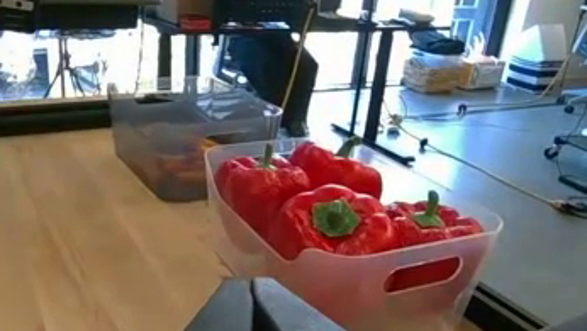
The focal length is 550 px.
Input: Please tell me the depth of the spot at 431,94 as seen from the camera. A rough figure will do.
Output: 520cm
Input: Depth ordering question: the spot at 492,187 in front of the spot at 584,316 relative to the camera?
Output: No
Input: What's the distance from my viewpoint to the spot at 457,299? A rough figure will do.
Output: 37cm
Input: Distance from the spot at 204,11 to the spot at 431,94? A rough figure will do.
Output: 312cm
